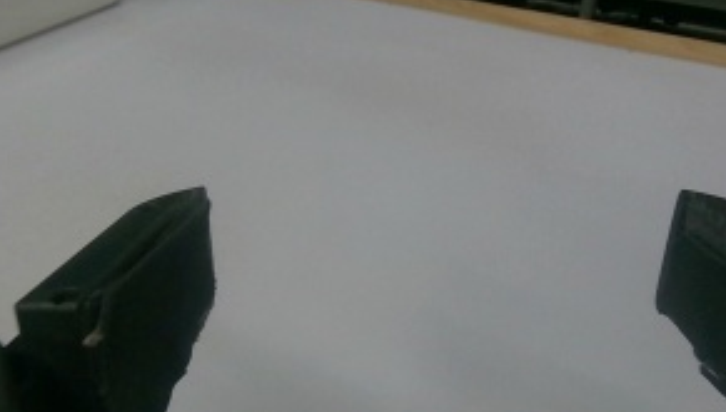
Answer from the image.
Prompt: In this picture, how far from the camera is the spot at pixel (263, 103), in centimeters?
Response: I'd say 34.0 cm.

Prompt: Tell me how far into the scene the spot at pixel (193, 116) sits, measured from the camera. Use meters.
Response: Roughly 0.331 m.

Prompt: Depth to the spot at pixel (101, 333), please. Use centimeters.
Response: 6.4 cm.

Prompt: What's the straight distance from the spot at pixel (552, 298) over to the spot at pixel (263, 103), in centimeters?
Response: Approximately 21.1 cm.

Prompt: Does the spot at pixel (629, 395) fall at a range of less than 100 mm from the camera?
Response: no

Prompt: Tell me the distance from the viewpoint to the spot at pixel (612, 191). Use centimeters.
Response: Maybe 26.5 cm.

